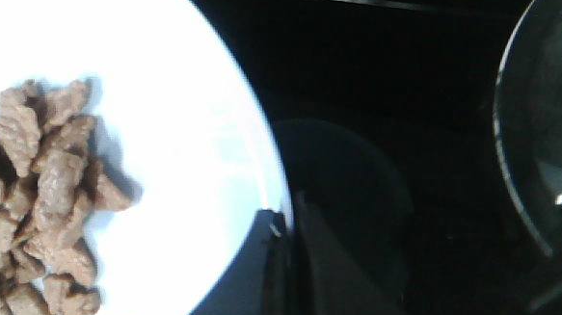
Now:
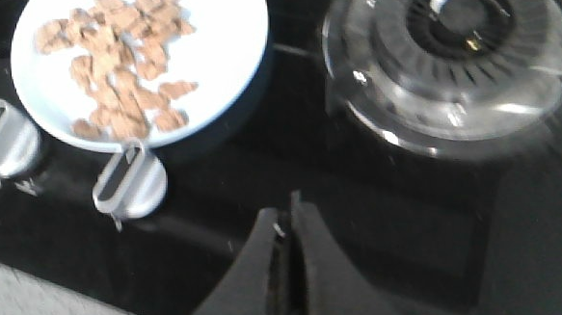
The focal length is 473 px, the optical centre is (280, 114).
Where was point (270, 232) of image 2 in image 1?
on the gripper
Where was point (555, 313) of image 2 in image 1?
out of view
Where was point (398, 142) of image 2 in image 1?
out of view
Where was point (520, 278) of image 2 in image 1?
out of view
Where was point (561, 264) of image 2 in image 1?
out of view
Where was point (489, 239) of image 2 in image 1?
out of view
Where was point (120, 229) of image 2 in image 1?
out of view
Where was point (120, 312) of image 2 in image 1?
out of view
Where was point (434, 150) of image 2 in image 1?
out of view
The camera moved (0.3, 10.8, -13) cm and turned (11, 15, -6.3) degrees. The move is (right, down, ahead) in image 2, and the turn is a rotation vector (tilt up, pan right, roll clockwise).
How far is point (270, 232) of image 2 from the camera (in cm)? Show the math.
Same point in image 1: it moves with the camera, so can't triangulate
Depth: about 9.8 cm
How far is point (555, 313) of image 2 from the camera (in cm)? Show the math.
Same point in image 1: out of view, so can't triangulate
Depth: about 26.8 cm
